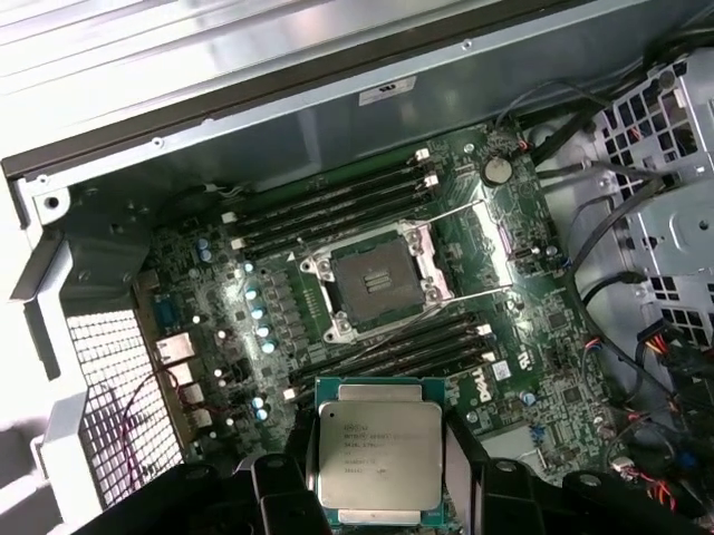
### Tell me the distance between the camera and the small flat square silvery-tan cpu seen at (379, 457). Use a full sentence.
The camera sees the small flat square silvery-tan cpu seen at (379, 457) at a depth of 14.7 centimetres.

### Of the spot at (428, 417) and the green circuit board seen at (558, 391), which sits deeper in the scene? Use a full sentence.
Of the spot at (428, 417) and the green circuit board seen at (558, 391), the camera is farther from the green circuit board seen at (558, 391).

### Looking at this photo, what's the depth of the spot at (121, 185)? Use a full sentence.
From where the picture was taken, the spot at (121, 185) is about 23.4 centimetres away.

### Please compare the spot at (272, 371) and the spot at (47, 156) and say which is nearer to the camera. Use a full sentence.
Looking at the spot at (272, 371) and the spot at (47, 156), the camera sits closer to the spot at (47, 156).

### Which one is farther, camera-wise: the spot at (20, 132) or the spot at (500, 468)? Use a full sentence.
As for the spot at (20, 132) and the spot at (500, 468), the farther away is the spot at (20, 132).

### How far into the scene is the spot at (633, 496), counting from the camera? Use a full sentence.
The z-distance from the camera to the spot at (633, 496) is 9.5 centimetres.

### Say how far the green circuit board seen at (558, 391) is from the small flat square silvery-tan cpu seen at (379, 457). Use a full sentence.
The segment joining the green circuit board seen at (558, 391) and the small flat square silvery-tan cpu seen at (379, 457) has a length of 24.0 centimetres.

